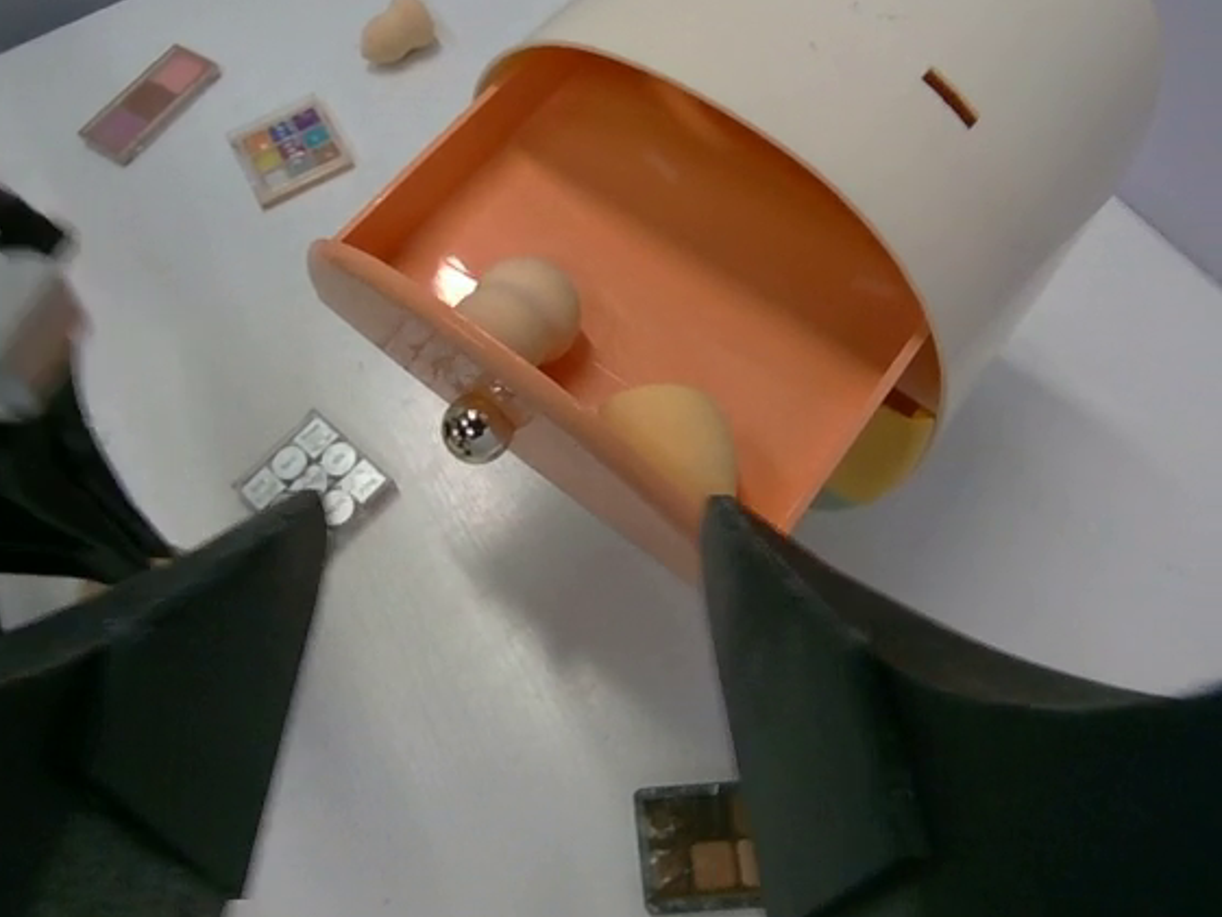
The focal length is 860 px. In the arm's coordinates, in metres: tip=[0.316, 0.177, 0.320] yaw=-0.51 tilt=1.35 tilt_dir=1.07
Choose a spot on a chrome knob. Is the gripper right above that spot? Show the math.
Chrome knob: pixel (478, 432)
Where the gripper would land: (582, 730)
Offset right in the picture ≈ -0.023 m
Offset up in the picture ≈ 0.063 m
Picture right, in the arm's axes = (cos(yaw), sin(yaw)) = (cos(-0.51), sin(-0.51)) = (0.873, -0.488)
Picture up, in the arm's axes = (-sin(yaw), cos(yaw)) = (0.488, 0.873)
Move = offset right · picture right + offset up · picture up = -0.023 · (0.873, -0.488) + 0.063 · (0.488, 0.873) = (0.011, 0.066) m
New position = tip + move = (0.316, 0.177) + (0.011, 0.066) = (0.327, 0.243) m
Length of the move = √(0.011² + 0.066²) = 0.067 m
Lined up (within 0.02 m)? 0.067 ≥ 0.02, so no
